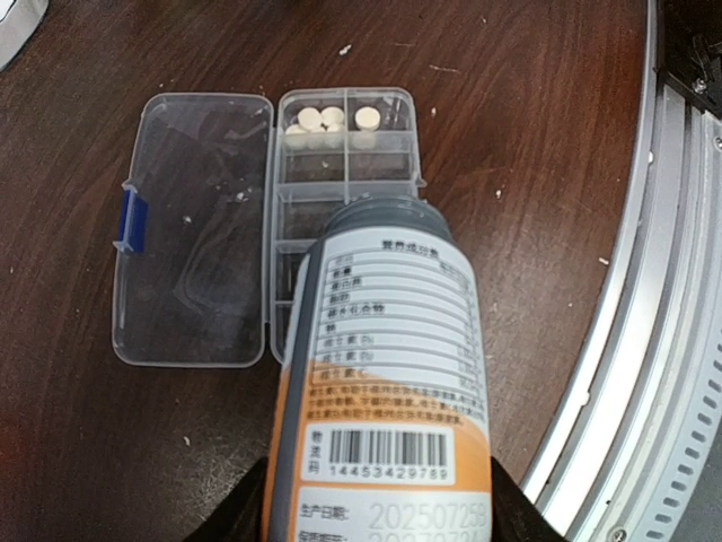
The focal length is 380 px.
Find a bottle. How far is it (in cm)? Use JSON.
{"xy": [381, 456], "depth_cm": 6.1}
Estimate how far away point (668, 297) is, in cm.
17.4
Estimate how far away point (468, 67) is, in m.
0.191
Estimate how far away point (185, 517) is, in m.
0.151
